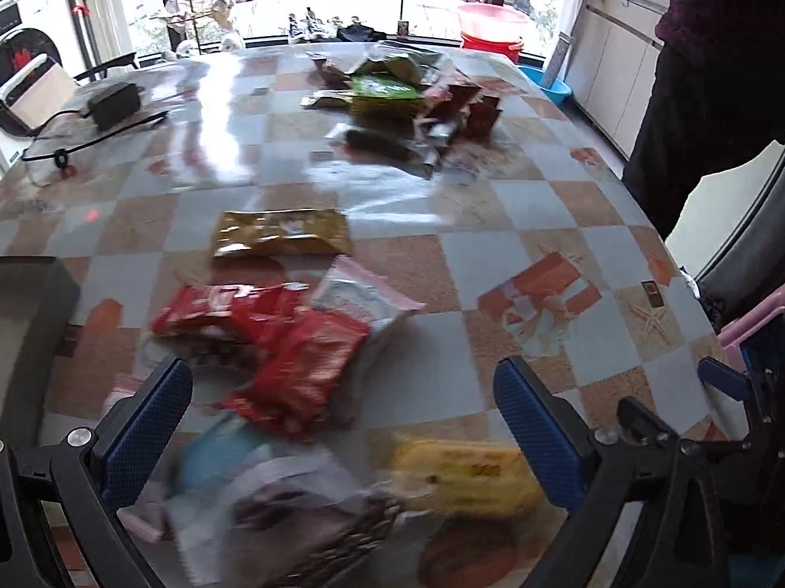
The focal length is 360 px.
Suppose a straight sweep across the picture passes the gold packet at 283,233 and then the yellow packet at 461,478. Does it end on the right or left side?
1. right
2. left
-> 1
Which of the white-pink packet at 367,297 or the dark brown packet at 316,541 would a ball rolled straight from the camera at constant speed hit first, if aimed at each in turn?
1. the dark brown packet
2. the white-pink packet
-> 1
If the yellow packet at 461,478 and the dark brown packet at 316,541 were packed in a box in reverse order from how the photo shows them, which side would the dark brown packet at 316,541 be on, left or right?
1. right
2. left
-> 1
